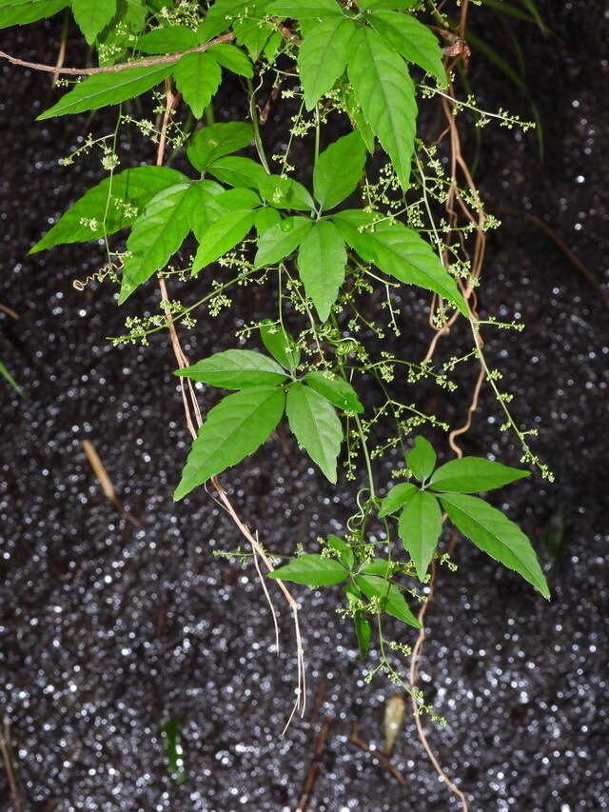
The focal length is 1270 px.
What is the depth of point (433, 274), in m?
0.572
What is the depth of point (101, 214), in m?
0.616
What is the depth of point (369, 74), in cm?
55.3
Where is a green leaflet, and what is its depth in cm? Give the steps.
Position in the image: (385, 97)
Endpoints: (363, 29), (406, 188)
Size in the image = √((406 - 363)² + (188 - 29)²) = 165 px
True size ≈ 7.2 cm
Depth = focal length · true size / size in the image = 1270 · 7.2 / 165 = 55.4 cm
